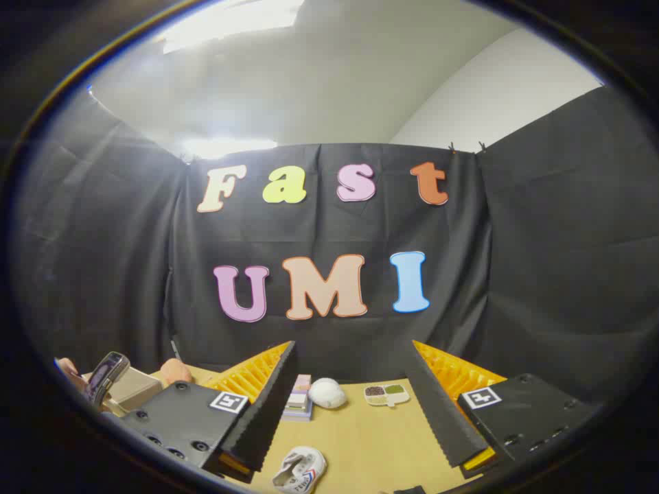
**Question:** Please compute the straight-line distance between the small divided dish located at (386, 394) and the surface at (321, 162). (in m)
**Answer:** 1.330

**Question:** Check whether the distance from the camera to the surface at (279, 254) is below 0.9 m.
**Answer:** No

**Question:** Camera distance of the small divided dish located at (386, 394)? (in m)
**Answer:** 0.660

